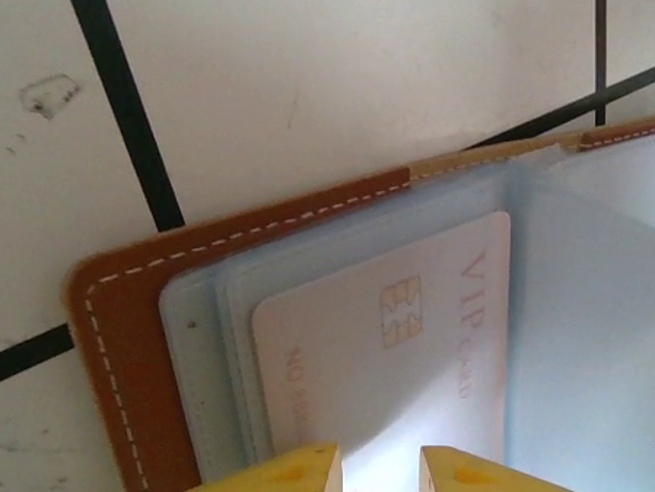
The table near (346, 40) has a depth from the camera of 9.1cm.
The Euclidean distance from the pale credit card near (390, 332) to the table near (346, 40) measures 4.7cm.
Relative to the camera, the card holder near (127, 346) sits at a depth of 8.0cm.
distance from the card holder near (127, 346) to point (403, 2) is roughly 6.8cm
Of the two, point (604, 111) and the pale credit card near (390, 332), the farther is point (604, 111).
